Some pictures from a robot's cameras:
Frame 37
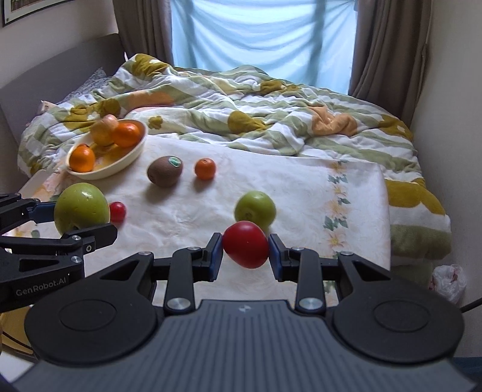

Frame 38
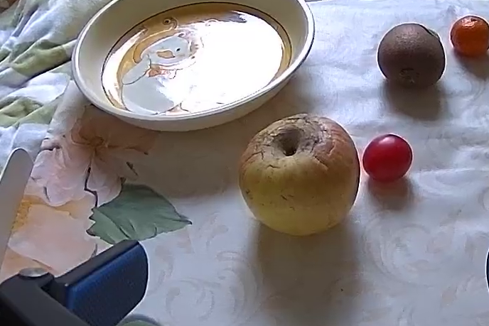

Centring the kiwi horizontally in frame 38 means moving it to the left.
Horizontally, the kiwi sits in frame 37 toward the left.
